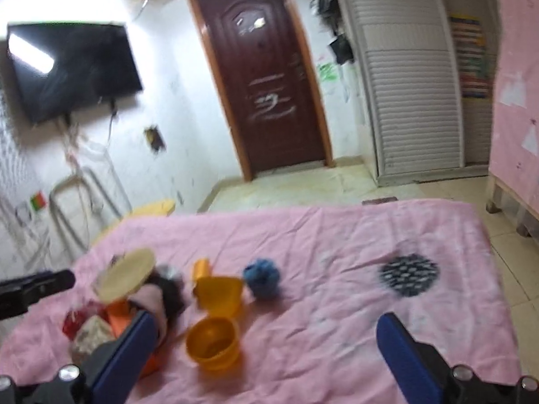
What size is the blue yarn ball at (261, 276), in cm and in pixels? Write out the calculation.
Actual size: about 3.6 cm
Edge pixels: (252, 262), (275, 297)
Size in the image = sqrt((275 - 252)^2 + (297 - 262)^2) = 42 px
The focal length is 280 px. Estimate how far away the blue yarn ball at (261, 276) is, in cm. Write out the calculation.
Distance from the camera = focal length * actual size / size in the image = 280 * 3.6 / 42 = 24.0 cm
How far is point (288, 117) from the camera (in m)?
2.399
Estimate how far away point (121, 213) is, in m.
1.378
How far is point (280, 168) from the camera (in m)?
2.695
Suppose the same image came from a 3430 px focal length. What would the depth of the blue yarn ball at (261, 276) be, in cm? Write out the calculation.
Distance from the camera = focal length * actual size / size in the image = 3430 * 3.6 / 42 = 294.0 cm
